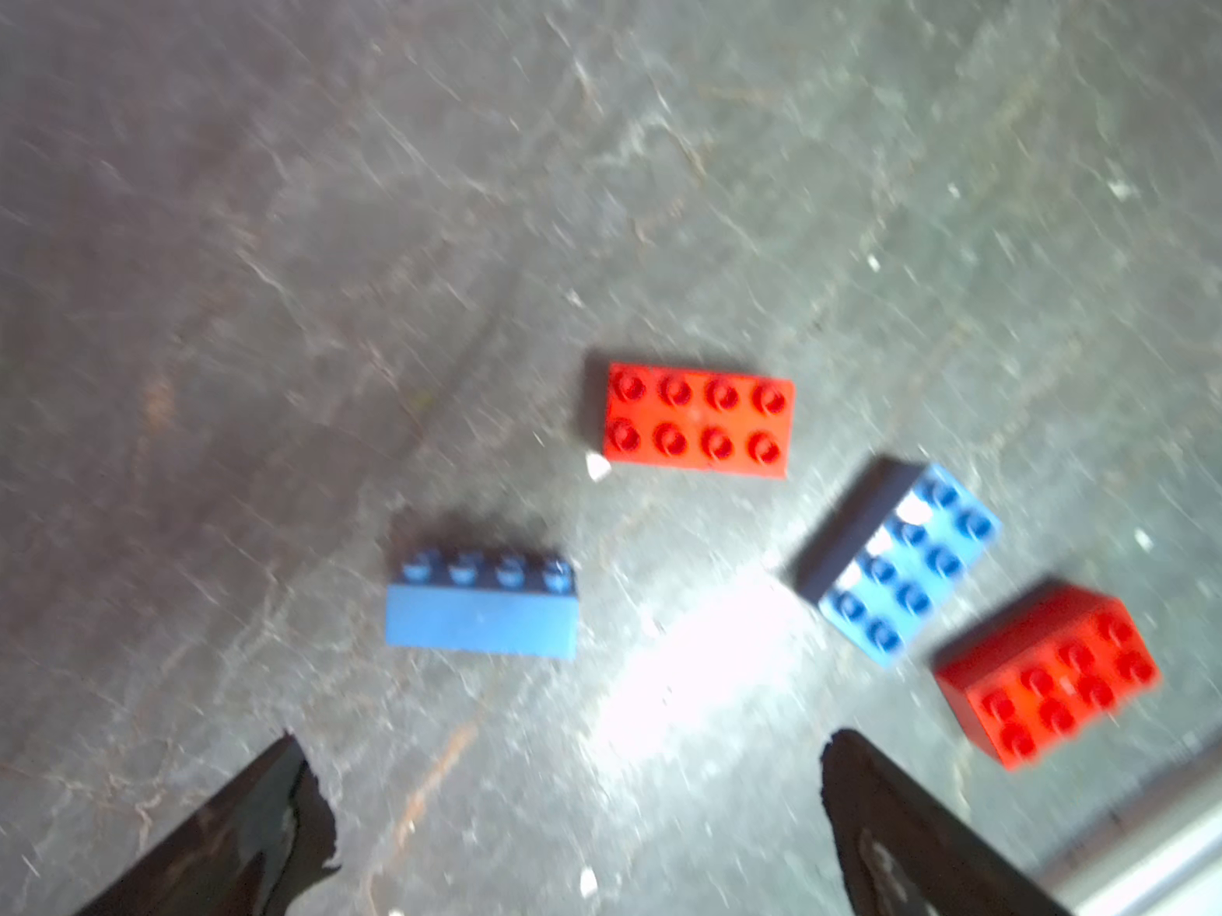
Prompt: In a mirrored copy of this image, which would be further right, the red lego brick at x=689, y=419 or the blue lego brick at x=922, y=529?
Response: The red lego brick

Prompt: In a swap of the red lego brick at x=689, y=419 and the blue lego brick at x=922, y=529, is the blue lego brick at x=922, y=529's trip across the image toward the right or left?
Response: Left

